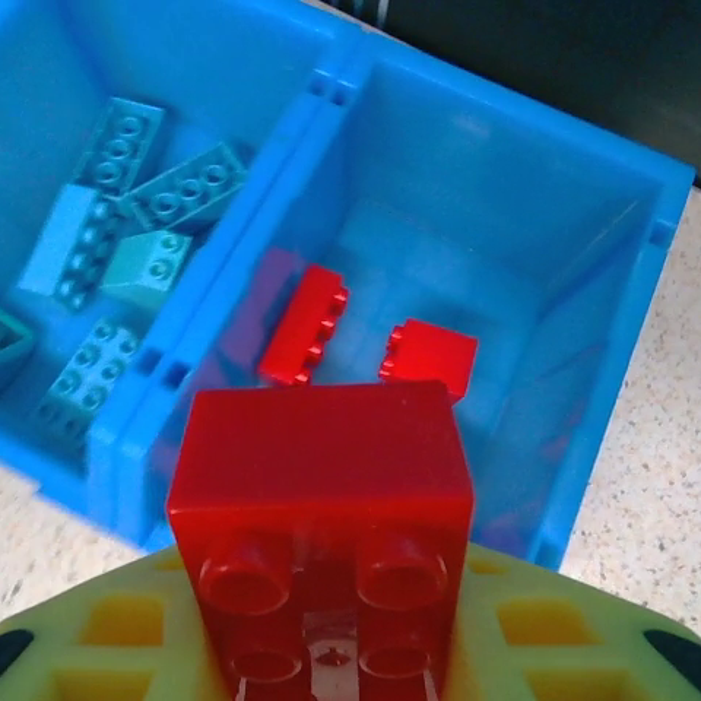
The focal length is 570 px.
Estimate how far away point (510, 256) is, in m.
0.324
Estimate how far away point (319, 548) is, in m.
0.061
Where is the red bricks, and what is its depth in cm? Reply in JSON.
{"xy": [304, 324], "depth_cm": 29.1}
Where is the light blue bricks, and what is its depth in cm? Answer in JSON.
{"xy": [98, 241], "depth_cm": 31.0}
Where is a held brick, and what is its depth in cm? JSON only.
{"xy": [322, 482], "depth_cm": 5.9}
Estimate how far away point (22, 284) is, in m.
0.291
